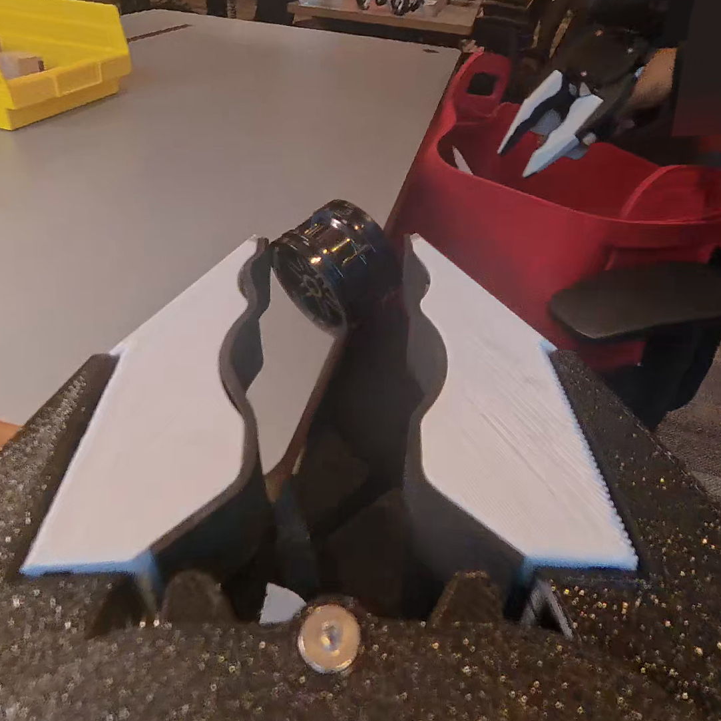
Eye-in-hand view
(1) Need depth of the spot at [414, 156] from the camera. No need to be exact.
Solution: The range from the camera to the spot at [414, 156] is 0.58 m.
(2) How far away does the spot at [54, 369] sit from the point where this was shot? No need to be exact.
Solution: The distance between the lens and the spot at [54, 369] is 0.28 m.
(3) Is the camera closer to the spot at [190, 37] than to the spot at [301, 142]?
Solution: No
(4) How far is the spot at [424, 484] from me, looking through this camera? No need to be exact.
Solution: The camera sees the spot at [424, 484] at a depth of 0.08 m.
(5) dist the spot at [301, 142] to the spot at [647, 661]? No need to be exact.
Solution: The Euclidean distance from the spot at [301, 142] to the spot at [647, 661] measures 0.60 m.
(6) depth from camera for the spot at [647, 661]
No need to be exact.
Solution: The camera sees the spot at [647, 661] at a depth of 0.06 m.
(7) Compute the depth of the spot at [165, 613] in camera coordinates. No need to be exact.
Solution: From the lens, the spot at [165, 613] is about 0.06 m away.
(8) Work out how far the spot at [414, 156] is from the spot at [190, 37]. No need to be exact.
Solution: The vector from the spot at [414, 156] to the spot at [190, 37] has a length of 0.69 m.
